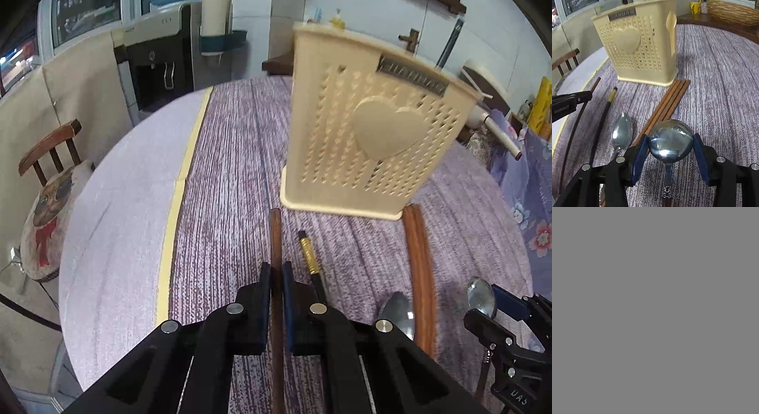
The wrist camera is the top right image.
1. Tell me the depth offset from the round ladle at pixel (670, 141) to the purple tablecloth at pixel (739, 97).
7.3 cm, approximately.
2. Tell me the depth offset from the surface at (666, 194) to the surface at (660, 172).
4.7 cm, approximately.
3. Tell me the depth offset from the surface at (655, 138) to the steel spoon at pixel (622, 130).
5.0 cm, approximately.
4. Tell me the depth offset from the surface at (578, 174) to the surface at (673, 167).
7.5 cm, approximately.
